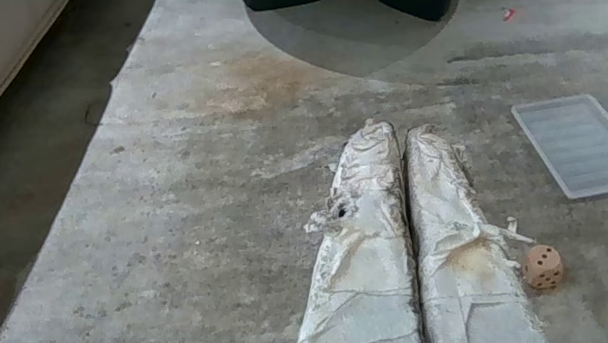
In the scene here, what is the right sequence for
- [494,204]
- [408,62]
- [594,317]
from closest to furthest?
[594,317] → [494,204] → [408,62]

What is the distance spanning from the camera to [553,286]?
2.614 feet

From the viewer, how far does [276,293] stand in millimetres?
873

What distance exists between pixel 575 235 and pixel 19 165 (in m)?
1.094

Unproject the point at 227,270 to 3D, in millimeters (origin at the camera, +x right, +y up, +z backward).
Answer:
(-124, -165, -920)

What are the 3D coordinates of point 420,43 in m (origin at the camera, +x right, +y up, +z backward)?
(0.294, 0.322, -1.354)

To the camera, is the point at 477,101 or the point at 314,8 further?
the point at 314,8

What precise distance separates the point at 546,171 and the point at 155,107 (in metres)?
0.854

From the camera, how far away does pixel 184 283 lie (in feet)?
2.990

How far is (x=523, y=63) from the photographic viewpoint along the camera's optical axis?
124.3 cm

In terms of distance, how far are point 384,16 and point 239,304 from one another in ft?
3.050

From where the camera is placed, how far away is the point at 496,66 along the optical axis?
1.243 meters

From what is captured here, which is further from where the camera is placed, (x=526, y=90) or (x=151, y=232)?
(x=526, y=90)

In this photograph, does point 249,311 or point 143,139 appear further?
point 143,139

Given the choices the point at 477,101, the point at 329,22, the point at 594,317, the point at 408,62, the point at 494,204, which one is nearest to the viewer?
the point at 594,317

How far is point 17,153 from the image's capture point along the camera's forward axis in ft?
3.988

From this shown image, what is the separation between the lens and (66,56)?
149.9 centimetres

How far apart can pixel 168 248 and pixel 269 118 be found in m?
0.376

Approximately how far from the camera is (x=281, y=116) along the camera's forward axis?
1.202 meters

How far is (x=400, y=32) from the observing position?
1398mm

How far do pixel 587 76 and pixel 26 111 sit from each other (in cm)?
129.4

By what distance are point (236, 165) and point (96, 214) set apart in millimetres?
273

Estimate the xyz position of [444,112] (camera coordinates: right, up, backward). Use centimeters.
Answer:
(30.0, 12.6, -114.5)
